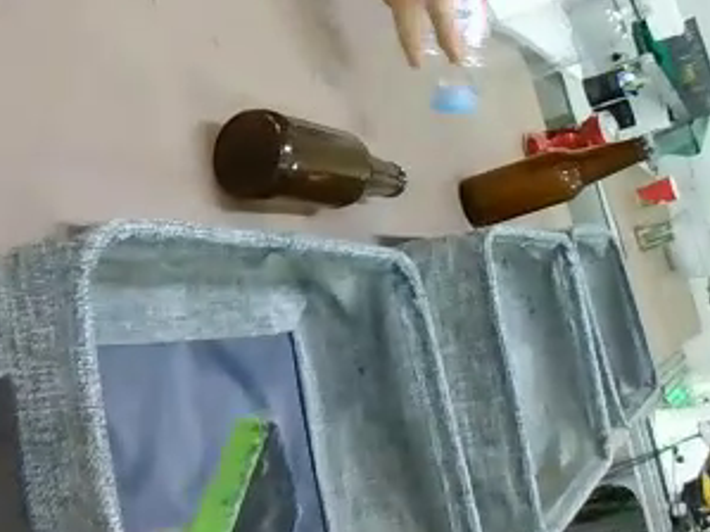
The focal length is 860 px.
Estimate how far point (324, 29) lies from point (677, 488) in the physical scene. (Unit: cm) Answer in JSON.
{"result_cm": 179}
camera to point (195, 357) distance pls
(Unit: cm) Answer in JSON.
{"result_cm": 44}
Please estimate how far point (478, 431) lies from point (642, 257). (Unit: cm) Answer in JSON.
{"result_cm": 189}
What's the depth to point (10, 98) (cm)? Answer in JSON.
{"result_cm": 37}
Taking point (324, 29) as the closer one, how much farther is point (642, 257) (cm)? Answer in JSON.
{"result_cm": 160}
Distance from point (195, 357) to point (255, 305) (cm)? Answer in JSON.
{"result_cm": 6}
